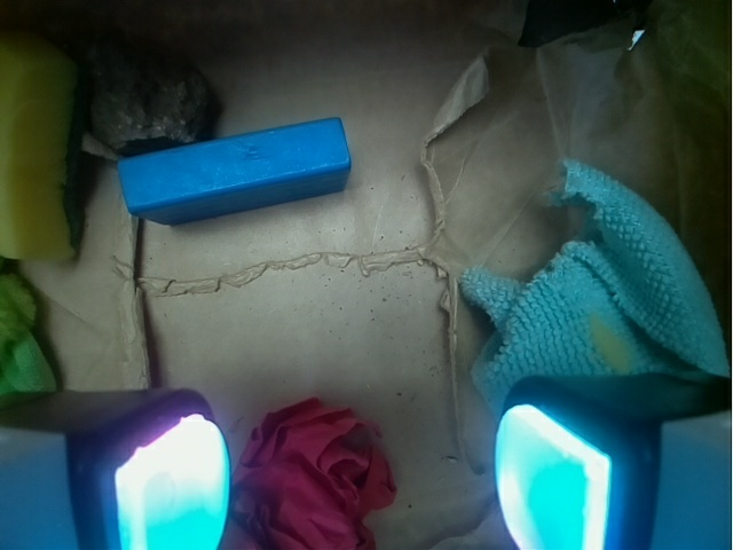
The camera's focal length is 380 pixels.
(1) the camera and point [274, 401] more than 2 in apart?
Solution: yes
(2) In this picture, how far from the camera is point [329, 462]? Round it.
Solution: 9 cm
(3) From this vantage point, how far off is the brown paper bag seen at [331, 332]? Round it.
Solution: 13 cm
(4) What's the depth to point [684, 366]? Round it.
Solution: 7 cm
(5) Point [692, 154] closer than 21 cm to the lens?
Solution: yes
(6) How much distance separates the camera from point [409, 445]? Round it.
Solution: 13 cm
